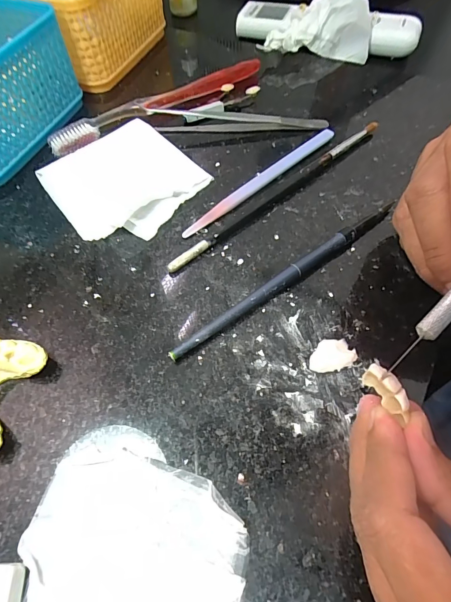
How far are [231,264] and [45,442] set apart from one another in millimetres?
136

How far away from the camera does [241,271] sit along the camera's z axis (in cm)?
20.6

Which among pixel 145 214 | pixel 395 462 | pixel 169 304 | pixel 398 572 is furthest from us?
pixel 145 214

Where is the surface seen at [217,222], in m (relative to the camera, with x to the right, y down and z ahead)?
(-0.006, -0.049, 0.227)

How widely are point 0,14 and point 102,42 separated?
0.078 metres

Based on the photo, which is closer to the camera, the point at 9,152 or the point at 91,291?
the point at 91,291

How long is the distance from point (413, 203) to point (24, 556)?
0.707 ft

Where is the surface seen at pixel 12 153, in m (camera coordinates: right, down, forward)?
(-0.154, -0.105, 0.246)

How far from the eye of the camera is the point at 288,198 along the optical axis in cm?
24.1

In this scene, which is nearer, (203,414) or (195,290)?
(203,414)

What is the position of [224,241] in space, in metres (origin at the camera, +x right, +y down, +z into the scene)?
(-0.001, -0.036, 0.219)

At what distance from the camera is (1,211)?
0.235 m

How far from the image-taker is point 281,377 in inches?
6.76

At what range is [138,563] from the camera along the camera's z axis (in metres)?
0.130

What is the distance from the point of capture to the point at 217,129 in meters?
0.278

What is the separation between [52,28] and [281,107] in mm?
176

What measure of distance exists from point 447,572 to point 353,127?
27.6cm

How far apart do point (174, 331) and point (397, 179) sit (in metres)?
0.182

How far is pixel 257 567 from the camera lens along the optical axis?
0.425 ft

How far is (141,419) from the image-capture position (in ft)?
0.524

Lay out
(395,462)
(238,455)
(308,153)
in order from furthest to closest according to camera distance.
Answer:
(308,153)
(238,455)
(395,462)

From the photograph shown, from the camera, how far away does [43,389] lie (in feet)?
0.548
